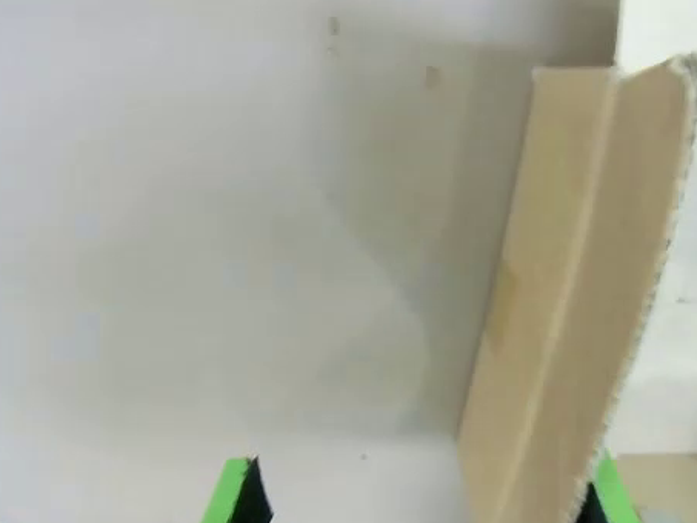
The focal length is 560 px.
point (542, 171) depth estimate:
263 millimeters
far object point (608, 39) vs point (74, 259):
point (74, 259)
measured depth of point (142, 60):
287 millimeters
